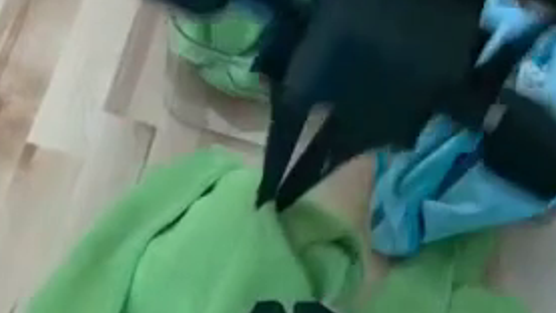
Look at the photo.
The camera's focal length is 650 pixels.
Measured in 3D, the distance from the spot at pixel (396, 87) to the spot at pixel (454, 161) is 0.231 metres.
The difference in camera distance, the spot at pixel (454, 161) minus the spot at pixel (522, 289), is -0.069 metres.
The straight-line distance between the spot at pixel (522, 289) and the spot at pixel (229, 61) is 0.293 metres.
